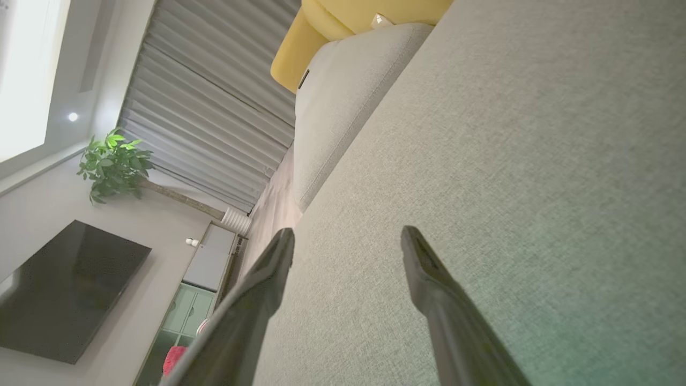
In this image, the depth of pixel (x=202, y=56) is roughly 317.5 cm.
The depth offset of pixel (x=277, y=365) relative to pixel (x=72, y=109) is -256.8 cm.
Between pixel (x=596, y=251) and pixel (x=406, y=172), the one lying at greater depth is pixel (x=406, y=172).
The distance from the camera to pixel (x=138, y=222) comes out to 294.8 cm.
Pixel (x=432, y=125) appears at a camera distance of 24.0 cm.
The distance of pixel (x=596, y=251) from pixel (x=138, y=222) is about 374.2 cm.
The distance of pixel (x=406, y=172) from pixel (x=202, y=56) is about 392.5 cm.
